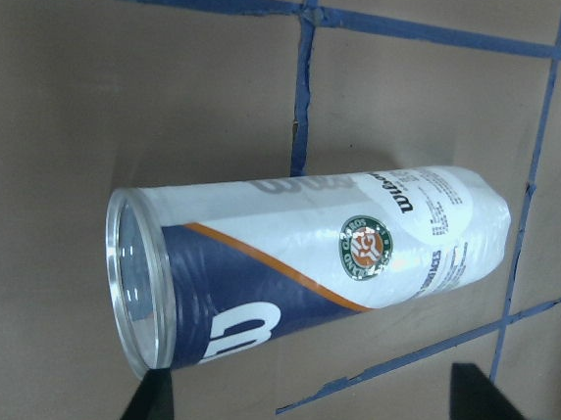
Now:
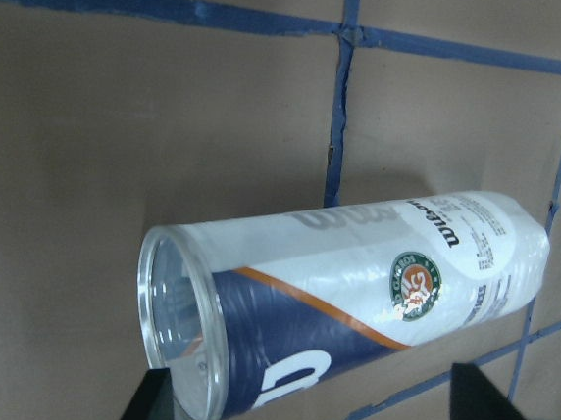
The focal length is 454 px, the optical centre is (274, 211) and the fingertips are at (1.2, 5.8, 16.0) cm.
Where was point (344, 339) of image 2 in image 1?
[292, 293]
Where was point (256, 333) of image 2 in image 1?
[203, 283]
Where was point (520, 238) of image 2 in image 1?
[477, 208]
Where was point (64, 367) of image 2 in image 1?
[36, 325]
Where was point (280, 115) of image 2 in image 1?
[243, 90]
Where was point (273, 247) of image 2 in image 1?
[224, 206]
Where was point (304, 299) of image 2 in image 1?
[251, 253]
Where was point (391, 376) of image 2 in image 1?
[366, 349]
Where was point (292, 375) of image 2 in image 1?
[241, 325]
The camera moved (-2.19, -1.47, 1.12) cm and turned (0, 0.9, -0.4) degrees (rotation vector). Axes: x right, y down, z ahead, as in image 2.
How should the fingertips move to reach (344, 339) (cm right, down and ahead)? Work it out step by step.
In image 1: (292, 293)
Lens distortion: small
Without the rotation = (292, 293) rotated by (0, -0.9, 0.4) degrees = (284, 293)
Shift in x = 284 - 344 = -60 px
Pixels from centre = 284 - 274 = 10 px
Depth = (focal length * move right - pixels from centre * move ahead) / shift = (454 * (-2.19) - 10 * 1.12) / (-60) = (-994.26 - 11.2) / (-60) = -1005.46 / (-60) = 16.8 cm
Right of the camera = (x - centre x) * depth / focal length = (344 - 274) * 16.8 / 454 = 2.6 cm
Down from the camera = (y - centre y) * depth / focal length = (339 - 211) * 16.8 / 454 = 4.7 cm
From the fingertips = (right, down, depth) - fingertips = (2.6, 4.7, 16.8) - (1.2, 5.8, 16.0) = (1.4, -1.1, 0.8) cm
Between the fingers? maybe
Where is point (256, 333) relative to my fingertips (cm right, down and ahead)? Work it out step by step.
In image 1: (203, 283)
Lens distortion: small
Without the rotation = (203, 283) rotated by (0, -0.9, 0.4) degrees = (195, 283)
Shift in x = 195 - 256 = -61 px
Pixels from centre = 195 - 274 = -79 px
Depth = (focal length * move right - pixels from centre * move ahead) / shift = (454 * (-2.19) - (-79) * 1.12) / (-61) = (-994.26 - (-88.48)) / (-61) = -905.78 / (-61) = 14.8 cm
Right of the camera = (x - centre x) * depth / focal length = (256 - 274) * 14.8 / 454 = -0.6 cm
Down from the camera = (y - centre y) * depth / focal length = (333 - 211) * 14.8 / 454 = 4.0 cm
From the fingertips = (right, down, depth) - fingertips = (-0.6, 4.0, 14.8) - (1.2, 5.8, 16.0) = (-1.8, -1.8, -1.2) cm
Between the fingers? no
